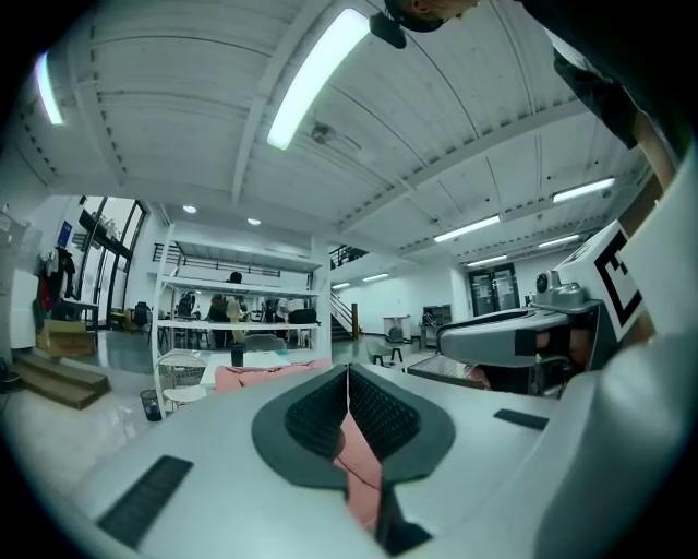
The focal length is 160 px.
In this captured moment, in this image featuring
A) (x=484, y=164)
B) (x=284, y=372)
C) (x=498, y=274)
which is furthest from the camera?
(x=498, y=274)

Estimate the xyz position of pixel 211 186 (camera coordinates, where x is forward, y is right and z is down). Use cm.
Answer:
(182.6, -206.4, -142.2)

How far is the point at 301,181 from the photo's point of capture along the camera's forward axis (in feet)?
6.80

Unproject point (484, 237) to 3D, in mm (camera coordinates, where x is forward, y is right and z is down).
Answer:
(3643, 3667, -1184)

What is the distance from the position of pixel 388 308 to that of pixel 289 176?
15.989 feet

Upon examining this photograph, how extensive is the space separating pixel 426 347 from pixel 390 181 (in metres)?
4.56

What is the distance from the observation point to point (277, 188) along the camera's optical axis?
214.6 centimetres

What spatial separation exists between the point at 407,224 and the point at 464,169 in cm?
159.4

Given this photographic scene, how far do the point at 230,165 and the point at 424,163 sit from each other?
2.50 metres

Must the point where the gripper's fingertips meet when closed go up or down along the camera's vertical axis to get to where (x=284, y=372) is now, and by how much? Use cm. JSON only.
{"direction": "down", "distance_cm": 45.0}

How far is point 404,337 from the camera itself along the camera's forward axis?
4865 millimetres

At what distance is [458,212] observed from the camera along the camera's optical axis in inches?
107.06

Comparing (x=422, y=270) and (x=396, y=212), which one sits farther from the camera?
(x=422, y=270)

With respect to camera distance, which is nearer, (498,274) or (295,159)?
(295,159)

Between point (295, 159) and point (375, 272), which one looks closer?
point (295, 159)

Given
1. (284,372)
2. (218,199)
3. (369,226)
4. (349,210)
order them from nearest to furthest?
(284,372)
(218,199)
(349,210)
(369,226)

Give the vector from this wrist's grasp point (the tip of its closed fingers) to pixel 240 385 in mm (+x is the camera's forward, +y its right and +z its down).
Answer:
(535, -545, 465)

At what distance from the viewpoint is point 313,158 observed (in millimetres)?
1709

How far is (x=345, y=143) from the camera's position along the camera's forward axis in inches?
59.98

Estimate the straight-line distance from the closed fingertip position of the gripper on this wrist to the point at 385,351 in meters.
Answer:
2.40

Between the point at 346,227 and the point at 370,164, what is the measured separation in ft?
4.50

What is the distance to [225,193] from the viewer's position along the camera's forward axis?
202.0 centimetres

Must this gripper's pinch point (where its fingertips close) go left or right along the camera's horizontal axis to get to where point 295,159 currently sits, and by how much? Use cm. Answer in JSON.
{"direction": "left", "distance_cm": 67.2}

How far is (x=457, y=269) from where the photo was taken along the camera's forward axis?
4872 millimetres

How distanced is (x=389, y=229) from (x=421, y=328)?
3002 millimetres

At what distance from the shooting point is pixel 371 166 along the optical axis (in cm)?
185.7

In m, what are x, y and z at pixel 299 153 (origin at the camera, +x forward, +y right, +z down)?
(1.611, -0.587, -1.507)
